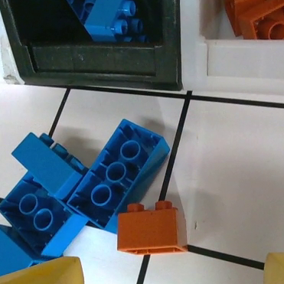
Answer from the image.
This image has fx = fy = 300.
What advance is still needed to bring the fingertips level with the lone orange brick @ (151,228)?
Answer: 5.4 cm
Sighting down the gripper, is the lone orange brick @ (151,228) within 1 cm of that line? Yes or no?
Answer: no
